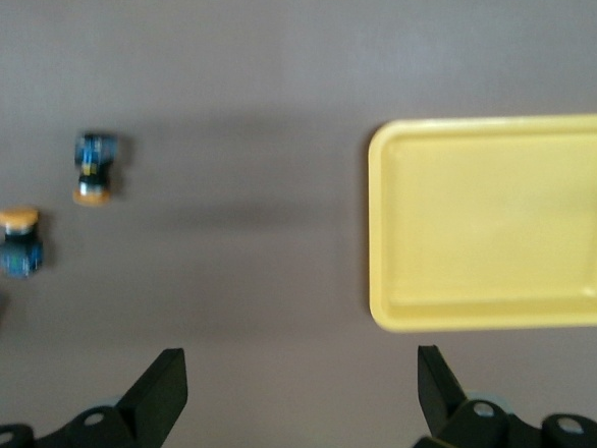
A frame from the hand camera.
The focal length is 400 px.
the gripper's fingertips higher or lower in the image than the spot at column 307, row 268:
Lower.
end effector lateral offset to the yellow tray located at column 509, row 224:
Right: 24 centimetres.
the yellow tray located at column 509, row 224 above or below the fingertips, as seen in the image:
Above.
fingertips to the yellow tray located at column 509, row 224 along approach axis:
33 centimetres.
